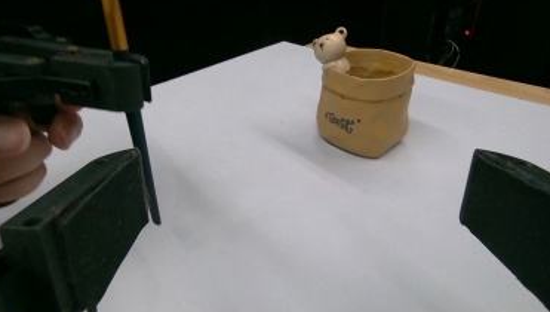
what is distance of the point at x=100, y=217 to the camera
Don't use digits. Seven centimetres.
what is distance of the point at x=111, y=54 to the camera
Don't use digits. Sixteen centimetres.
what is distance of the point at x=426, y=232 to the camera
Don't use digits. Twenty-two centimetres.
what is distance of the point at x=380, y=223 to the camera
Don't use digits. Twenty-three centimetres.
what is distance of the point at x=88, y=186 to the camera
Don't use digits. Seven centimetres.
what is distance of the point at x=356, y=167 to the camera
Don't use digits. Twenty-nine centimetres.
